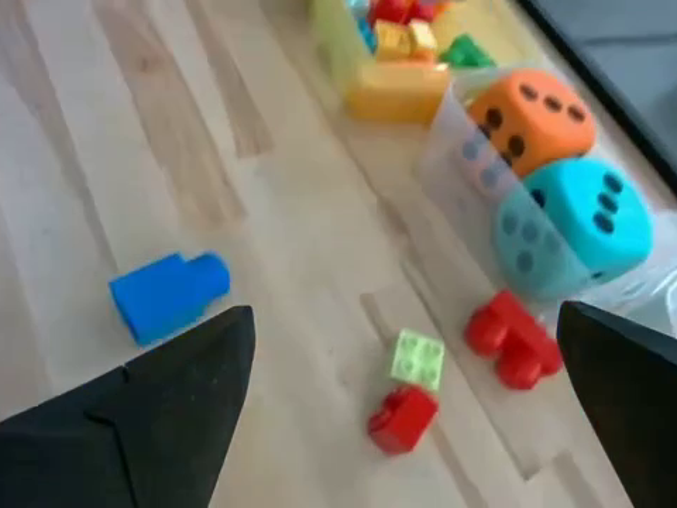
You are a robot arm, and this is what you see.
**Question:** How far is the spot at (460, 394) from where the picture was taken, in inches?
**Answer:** 11.8

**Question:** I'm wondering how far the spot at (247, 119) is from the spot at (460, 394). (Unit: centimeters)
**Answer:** 25.7

